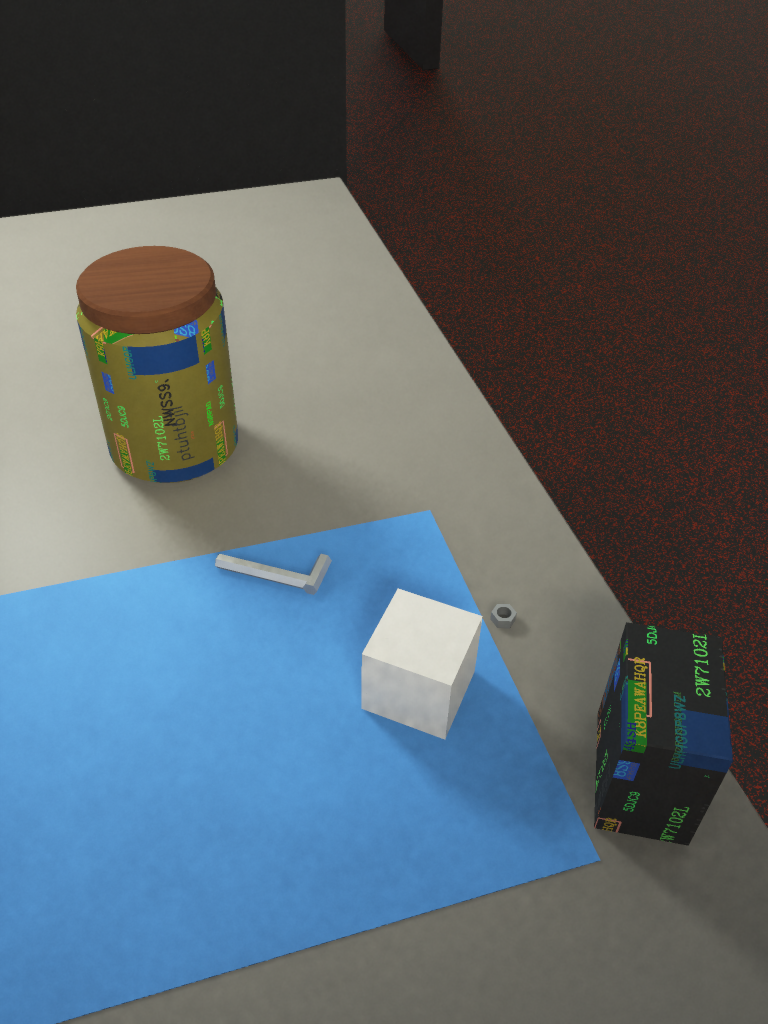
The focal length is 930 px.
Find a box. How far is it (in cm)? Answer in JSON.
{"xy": [662, 734], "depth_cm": 39.9}
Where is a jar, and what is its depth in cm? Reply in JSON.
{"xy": [158, 362], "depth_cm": 54.9}
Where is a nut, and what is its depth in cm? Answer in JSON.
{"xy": [505, 611], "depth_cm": 54.4}
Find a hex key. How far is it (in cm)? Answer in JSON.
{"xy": [278, 573], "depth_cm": 55.4}
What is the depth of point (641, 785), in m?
0.417
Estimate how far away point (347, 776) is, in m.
0.467
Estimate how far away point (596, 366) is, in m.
1.852
